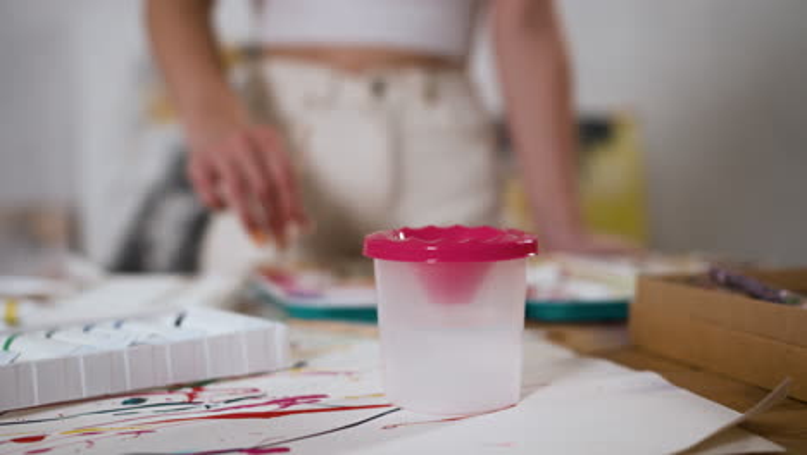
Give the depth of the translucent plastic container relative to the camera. ~457 millimeters.
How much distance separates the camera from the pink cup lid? ~451 millimeters.
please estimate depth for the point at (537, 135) ~1017 millimeters.
